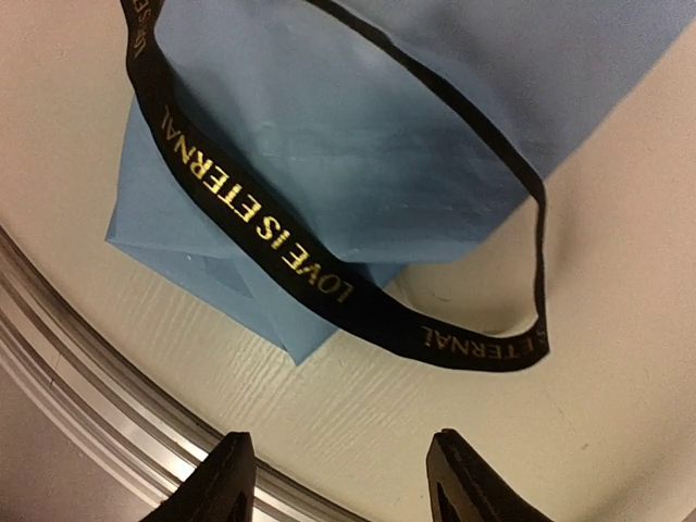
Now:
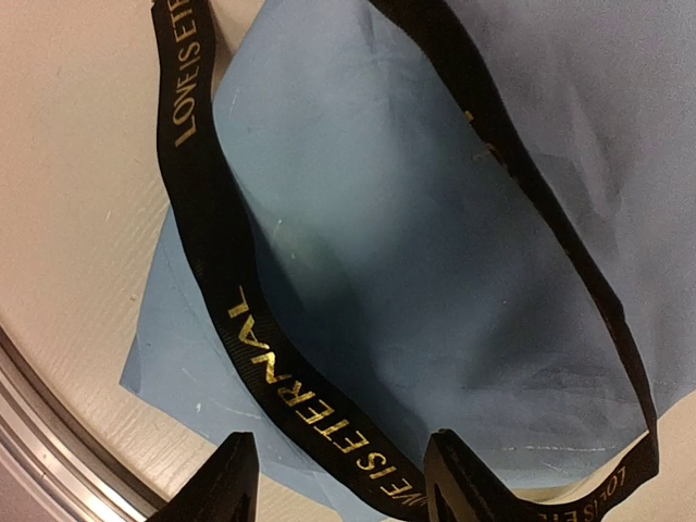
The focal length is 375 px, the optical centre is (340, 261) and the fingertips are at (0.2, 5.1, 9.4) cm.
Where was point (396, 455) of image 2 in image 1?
[288, 219]
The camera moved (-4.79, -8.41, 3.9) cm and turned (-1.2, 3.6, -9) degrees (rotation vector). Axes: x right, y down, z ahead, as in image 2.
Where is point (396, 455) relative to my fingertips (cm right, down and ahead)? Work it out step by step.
Same point in image 1: (288, 219)
Lens distortion: too large to triangulate
Estimated depth ≈ 10.3 cm
Right of the camera ≈ 1.7 cm
Down from the camera ≈ 5.9 cm
Offset = (right, down, depth) - fingertips = (1.7, 5.9, 10.3) - (0.2, 5.1, 9.4) = (1.5, 0.8, 0.9) cm
Is that point where the fingertips would close? maybe
